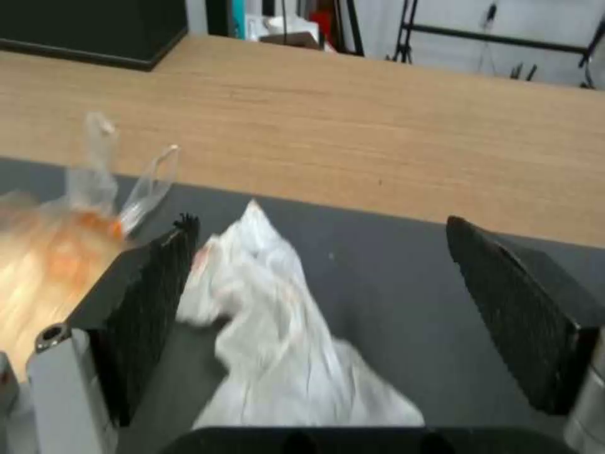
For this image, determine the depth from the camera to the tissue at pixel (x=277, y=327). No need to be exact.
Somewhere near 16 centimeters.
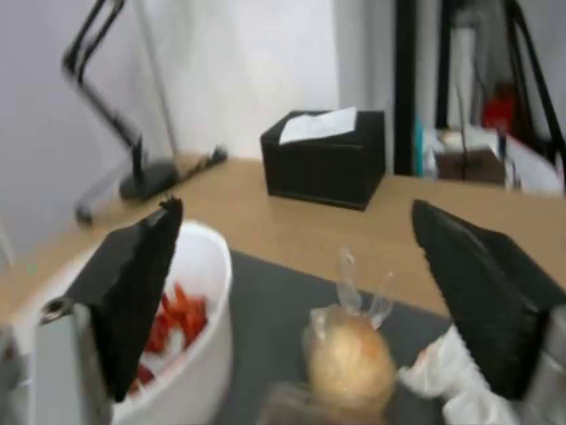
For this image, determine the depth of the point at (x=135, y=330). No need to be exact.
Somewhere near 9 centimeters.
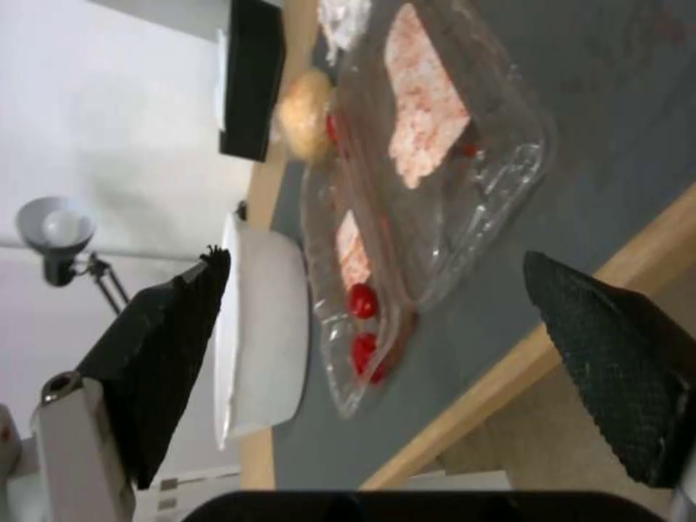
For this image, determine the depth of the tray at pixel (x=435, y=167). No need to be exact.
Somewhere near 22 centimeters.
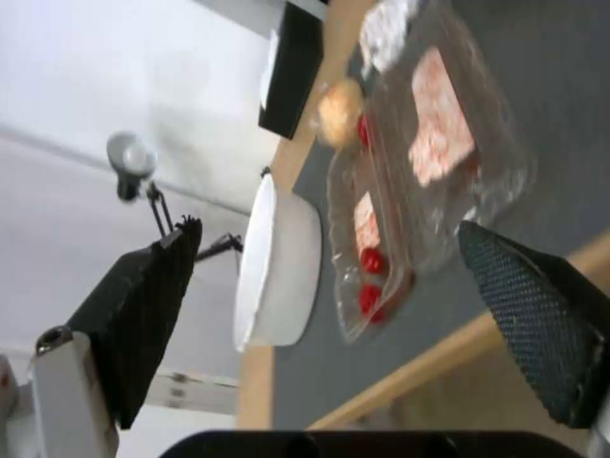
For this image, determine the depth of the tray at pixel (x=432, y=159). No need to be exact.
Somewhere near 28 centimeters.
